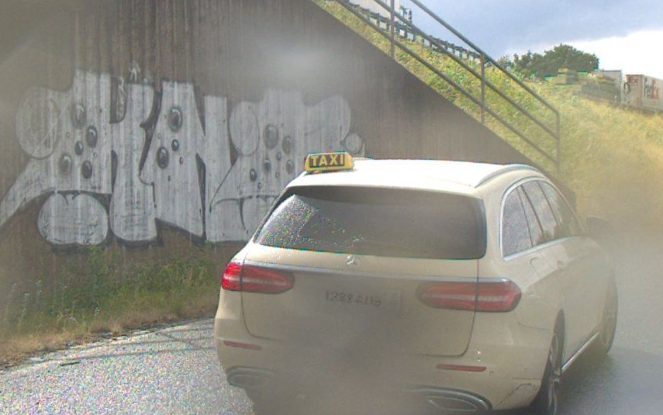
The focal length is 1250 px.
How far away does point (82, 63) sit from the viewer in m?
13.4

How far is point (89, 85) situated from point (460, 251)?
7956 mm

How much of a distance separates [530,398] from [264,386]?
4.45 feet

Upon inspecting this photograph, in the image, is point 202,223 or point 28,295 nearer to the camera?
point 28,295

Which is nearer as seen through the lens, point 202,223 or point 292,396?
point 292,396

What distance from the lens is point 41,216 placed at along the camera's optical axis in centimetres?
1275

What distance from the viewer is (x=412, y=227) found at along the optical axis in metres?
6.44

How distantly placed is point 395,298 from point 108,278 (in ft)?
23.1

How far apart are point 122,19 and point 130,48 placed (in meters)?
0.34

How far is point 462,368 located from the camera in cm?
626

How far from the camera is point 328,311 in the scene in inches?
256

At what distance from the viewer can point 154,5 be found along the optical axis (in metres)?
14.5

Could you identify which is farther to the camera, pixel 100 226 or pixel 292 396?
pixel 100 226

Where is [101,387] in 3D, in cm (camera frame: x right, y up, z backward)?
(-148, -111, -804)

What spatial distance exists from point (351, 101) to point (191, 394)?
400 inches

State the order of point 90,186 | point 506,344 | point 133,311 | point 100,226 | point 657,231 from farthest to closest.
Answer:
point 657,231 → point 90,186 → point 100,226 → point 133,311 → point 506,344

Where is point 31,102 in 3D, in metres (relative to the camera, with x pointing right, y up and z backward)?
(-3.09, 1.04, -12.71)

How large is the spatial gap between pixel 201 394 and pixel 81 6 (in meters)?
6.57

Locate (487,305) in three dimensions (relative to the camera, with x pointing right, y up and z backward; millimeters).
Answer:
(764, -457, -6269)

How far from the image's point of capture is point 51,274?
12.4 metres

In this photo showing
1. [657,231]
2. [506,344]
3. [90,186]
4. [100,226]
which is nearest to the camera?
[506,344]

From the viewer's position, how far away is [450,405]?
6.22m

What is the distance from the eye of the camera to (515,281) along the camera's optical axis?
6.40 meters
